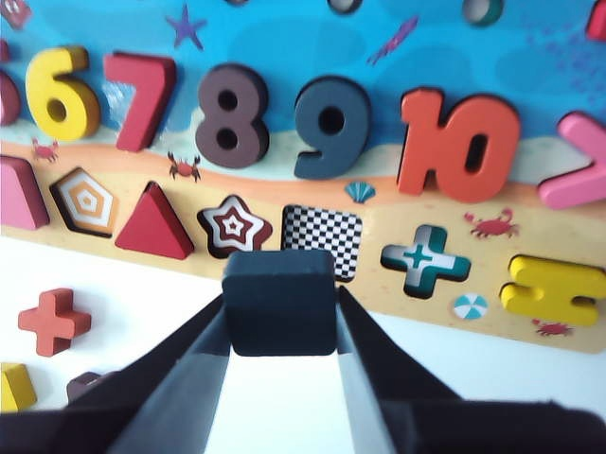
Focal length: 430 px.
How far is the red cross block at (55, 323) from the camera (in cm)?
25.2
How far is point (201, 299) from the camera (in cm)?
23.7
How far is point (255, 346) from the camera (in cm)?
12.3
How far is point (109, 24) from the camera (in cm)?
18.7
